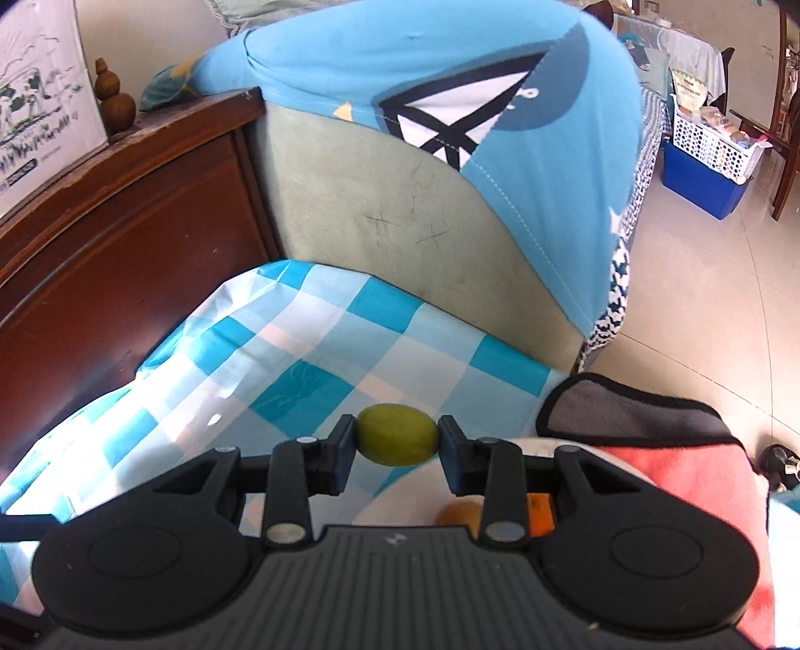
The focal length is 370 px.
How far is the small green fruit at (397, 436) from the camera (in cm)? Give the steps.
Actual size ~ 2.4 cm
Edges: (397, 404), (397, 467)
Size in pixels = 467 - 404 = 63 px
Depth = focal length * actual size / size in pixels = 370 * 2.4 / 63 = 14.1 cm
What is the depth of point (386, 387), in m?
0.25
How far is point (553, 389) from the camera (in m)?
0.23
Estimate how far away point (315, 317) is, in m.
0.31
